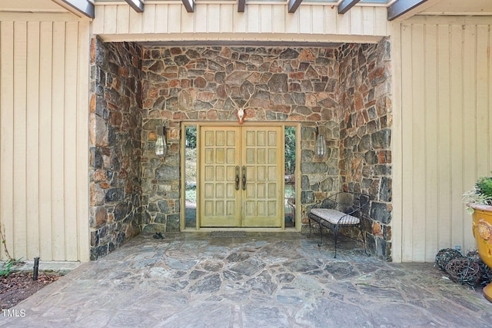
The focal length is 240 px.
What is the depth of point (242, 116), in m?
4.152
